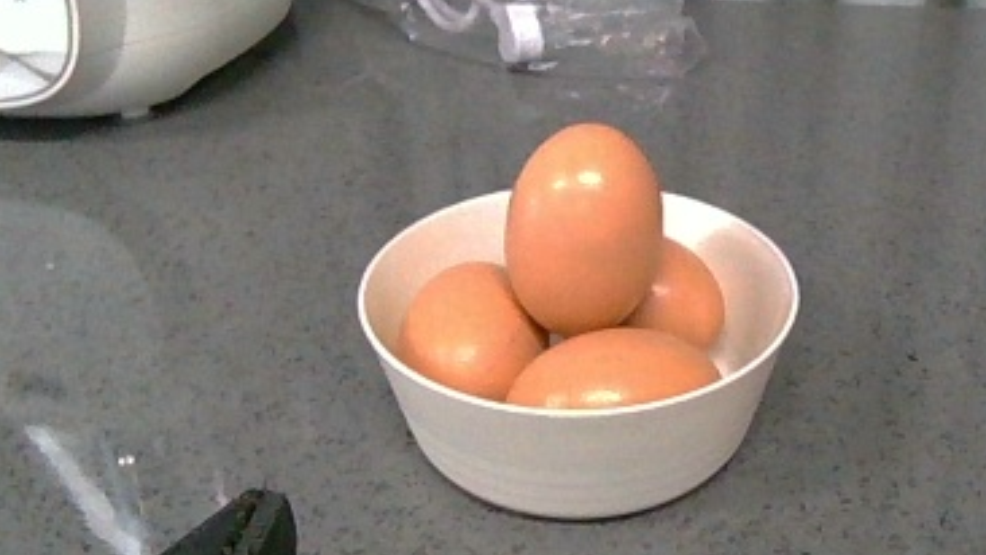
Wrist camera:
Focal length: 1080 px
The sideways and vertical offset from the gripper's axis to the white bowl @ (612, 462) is 1.1 centimeters to the left and 9.6 centimeters down.
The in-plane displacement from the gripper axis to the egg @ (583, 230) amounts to 1.9 centimeters to the left and 5.5 centimeters down.
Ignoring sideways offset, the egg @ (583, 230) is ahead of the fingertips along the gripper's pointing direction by 16.8 centimeters.
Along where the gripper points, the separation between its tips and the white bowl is 12.6 centimeters.
